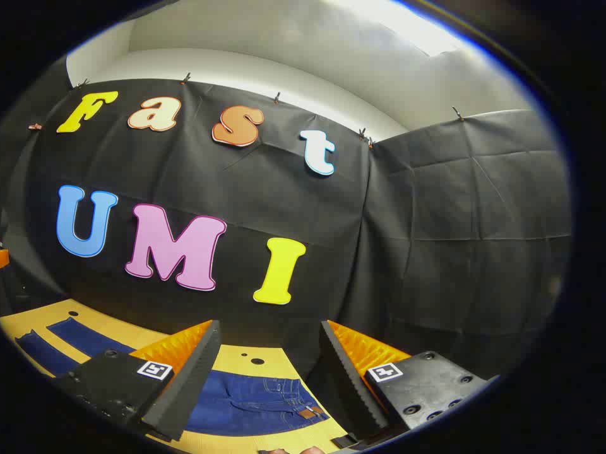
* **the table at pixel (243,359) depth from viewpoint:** 592 millimetres.
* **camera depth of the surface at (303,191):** 845 millimetres.
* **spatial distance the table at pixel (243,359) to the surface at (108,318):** 625 millimetres.
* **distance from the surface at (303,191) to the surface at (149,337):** 943 millimetres.
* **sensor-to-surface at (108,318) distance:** 464 millimetres.
